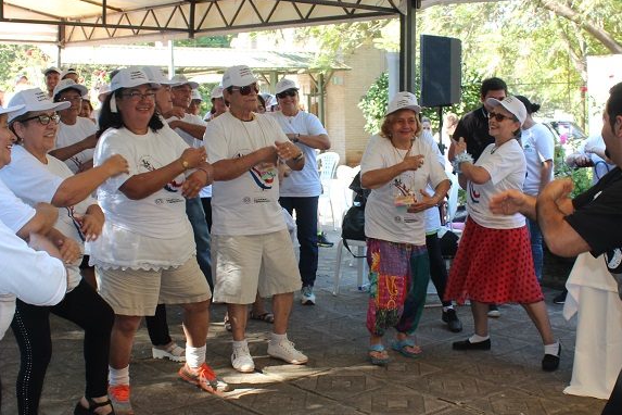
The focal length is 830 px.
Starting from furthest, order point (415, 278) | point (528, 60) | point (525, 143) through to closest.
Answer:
point (528, 60)
point (525, 143)
point (415, 278)

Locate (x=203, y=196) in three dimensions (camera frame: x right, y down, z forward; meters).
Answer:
(-0.98, -0.10, 7.62)

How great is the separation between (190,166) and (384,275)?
1.69 metres

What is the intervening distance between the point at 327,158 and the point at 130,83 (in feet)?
31.8

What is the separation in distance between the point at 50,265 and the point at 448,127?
10875mm

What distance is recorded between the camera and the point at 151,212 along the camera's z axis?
4592 millimetres

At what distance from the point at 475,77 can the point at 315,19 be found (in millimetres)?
11900

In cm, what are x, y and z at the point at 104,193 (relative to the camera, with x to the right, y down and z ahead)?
(-116, -7, 474)

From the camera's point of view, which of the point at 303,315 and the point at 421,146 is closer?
the point at 421,146

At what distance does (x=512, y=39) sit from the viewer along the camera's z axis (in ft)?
73.1

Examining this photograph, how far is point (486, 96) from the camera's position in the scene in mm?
5857

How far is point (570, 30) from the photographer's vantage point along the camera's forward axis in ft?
71.5

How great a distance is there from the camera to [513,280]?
5.55 meters

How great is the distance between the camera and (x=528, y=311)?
5.58 m

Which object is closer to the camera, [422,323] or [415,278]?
[415,278]

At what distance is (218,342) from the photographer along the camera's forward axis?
20.7 feet

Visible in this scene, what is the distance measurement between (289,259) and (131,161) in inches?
54.2

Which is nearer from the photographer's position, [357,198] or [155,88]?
[155,88]

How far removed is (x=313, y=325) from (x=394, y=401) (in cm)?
193

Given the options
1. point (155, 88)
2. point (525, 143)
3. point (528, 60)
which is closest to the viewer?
point (155, 88)

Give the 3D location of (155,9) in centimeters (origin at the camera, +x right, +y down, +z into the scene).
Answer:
(-231, -295, 1269)

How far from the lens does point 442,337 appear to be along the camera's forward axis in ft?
20.9

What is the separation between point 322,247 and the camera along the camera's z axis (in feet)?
34.6
